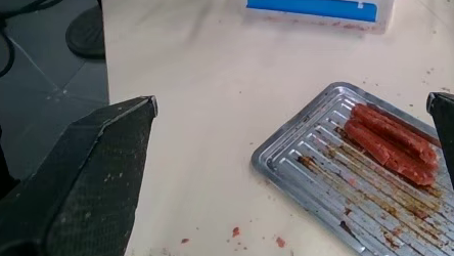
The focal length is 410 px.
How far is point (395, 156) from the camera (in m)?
0.331
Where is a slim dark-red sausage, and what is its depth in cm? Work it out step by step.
Pixel: (386, 154)
Opposite edges: (344, 127), (432, 184)
Span in the image = √((432 − 344)² + (184 − 127)²) = 105 px
Actual span ≈ 8.5 cm
Depth = focal length × actual span / span in the image = 410 × 8.5 / 105 = 33.2 cm
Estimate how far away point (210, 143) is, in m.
0.383
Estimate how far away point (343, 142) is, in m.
0.362
